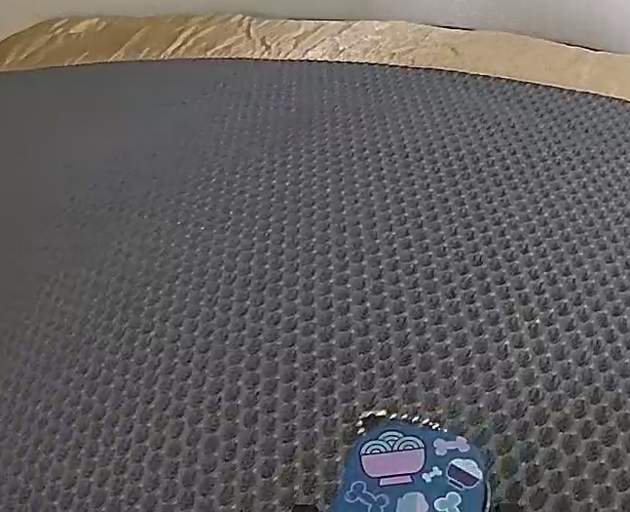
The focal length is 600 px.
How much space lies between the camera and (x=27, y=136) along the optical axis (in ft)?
1.054

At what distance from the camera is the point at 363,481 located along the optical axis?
101mm

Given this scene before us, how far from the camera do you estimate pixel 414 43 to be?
1.103 feet

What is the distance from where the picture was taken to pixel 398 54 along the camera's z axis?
0.329 m

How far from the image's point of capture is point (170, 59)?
0.351 m

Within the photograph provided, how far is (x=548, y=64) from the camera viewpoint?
309mm

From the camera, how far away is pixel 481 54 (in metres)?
0.321

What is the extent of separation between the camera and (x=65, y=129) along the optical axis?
1.035 ft
